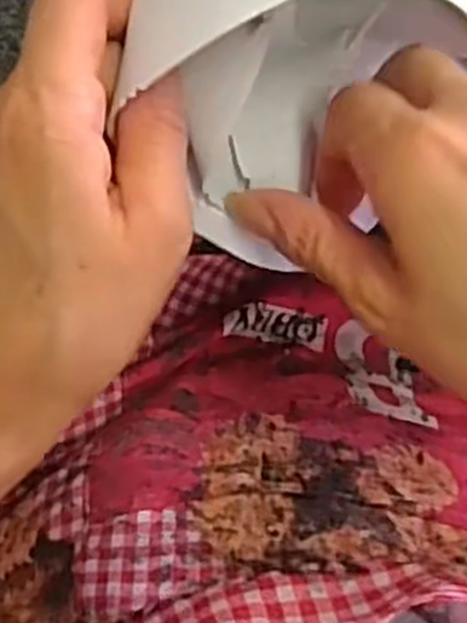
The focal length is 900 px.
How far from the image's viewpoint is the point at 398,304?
235 mm

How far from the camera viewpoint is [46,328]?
0.22 meters

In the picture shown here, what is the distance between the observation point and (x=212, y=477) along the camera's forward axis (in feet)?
1.13

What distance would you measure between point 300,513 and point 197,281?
0.12 m

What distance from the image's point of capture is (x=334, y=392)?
38.8 cm

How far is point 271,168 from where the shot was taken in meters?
0.28

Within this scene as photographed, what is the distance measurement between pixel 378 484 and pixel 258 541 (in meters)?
0.05

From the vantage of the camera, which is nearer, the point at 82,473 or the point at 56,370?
the point at 56,370

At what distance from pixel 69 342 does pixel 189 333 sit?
16.7cm

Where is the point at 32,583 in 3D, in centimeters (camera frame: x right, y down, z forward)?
(-7.6, 10.1, 34.5)

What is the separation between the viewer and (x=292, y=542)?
329mm

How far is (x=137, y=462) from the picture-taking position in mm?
348

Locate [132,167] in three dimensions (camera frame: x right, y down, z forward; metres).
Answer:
(-0.027, -0.038, 0.233)

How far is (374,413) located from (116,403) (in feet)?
0.36

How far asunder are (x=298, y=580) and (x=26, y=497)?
14.9cm

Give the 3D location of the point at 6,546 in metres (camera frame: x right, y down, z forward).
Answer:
(-0.088, 0.089, 0.354)

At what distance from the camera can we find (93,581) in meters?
0.33

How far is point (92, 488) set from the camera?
0.35 meters
